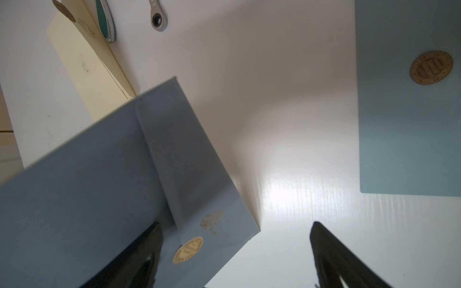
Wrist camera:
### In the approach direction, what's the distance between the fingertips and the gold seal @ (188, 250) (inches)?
0.5 in.

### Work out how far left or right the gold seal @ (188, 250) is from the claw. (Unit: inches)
1.4 in to the left.

